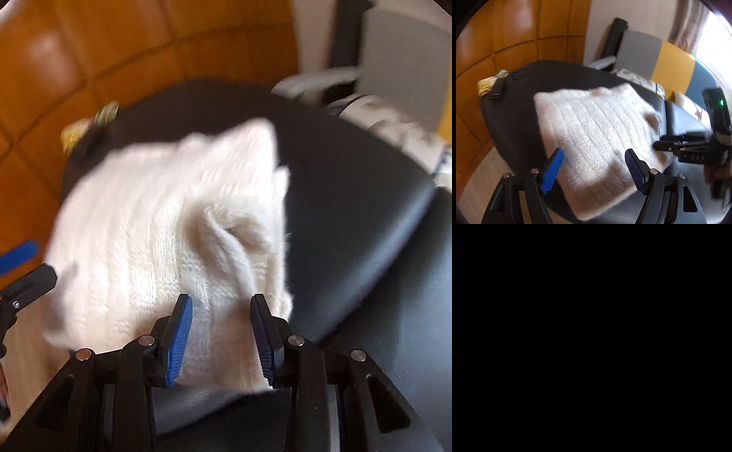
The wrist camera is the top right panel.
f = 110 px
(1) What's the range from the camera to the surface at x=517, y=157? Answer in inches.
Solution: About 6.8 in.
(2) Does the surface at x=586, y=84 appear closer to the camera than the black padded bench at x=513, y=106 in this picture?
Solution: No.
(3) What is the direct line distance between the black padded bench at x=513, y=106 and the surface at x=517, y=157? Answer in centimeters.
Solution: About 18.0 cm.
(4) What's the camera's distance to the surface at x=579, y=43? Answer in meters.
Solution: About 1.001 m.
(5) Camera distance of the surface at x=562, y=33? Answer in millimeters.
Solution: About 707 mm.
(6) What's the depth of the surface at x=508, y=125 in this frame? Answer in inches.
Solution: About 8.6 in.
